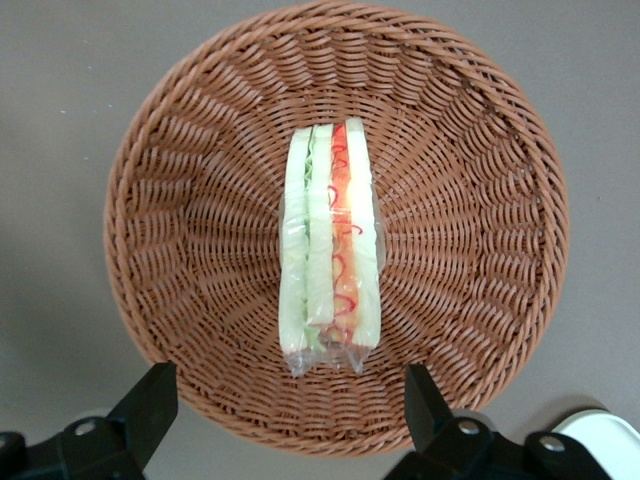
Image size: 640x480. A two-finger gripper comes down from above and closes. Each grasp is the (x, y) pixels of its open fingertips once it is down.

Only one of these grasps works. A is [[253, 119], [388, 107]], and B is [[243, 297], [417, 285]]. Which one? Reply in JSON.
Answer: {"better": "B", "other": "slips"}

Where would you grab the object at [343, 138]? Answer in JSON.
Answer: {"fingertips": [[249, 270], [414, 260]]}

